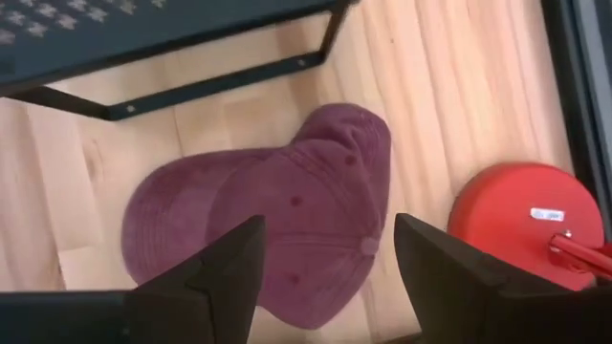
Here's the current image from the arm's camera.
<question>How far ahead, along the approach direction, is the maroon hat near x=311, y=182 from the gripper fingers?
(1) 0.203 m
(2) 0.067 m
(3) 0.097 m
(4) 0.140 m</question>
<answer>4</answer>
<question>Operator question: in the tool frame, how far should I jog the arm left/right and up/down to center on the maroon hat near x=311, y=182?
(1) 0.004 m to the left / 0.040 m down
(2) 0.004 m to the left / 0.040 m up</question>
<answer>1</answer>
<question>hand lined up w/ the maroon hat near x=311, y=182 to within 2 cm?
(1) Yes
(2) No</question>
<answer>2</answer>
